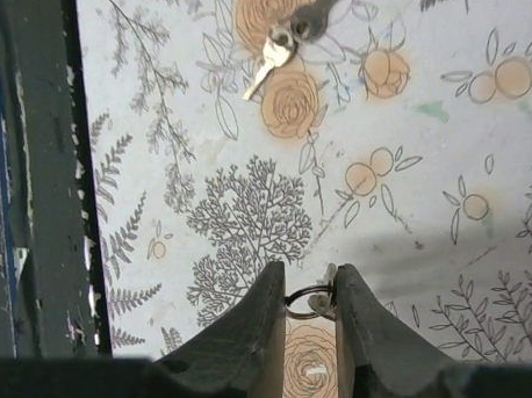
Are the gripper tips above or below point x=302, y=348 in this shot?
above
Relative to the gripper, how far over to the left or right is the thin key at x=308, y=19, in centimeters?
left 0.2 centimeters
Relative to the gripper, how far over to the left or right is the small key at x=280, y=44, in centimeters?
left 1.3 centimeters
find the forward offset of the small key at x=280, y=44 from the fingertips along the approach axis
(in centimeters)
9.7 centimeters
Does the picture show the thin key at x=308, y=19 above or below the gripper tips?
above
